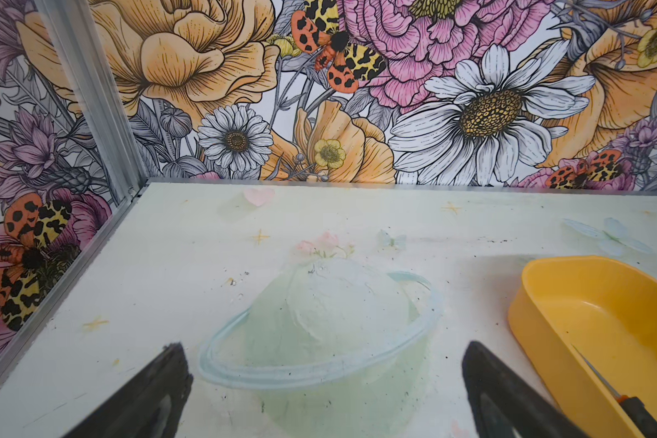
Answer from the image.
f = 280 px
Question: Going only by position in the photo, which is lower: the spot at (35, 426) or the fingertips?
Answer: the spot at (35, 426)

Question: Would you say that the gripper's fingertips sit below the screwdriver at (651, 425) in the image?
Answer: no

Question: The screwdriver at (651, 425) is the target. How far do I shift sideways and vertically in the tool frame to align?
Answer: 281 mm to the right; 182 mm down

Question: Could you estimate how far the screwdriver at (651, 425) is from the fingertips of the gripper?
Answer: 342 mm

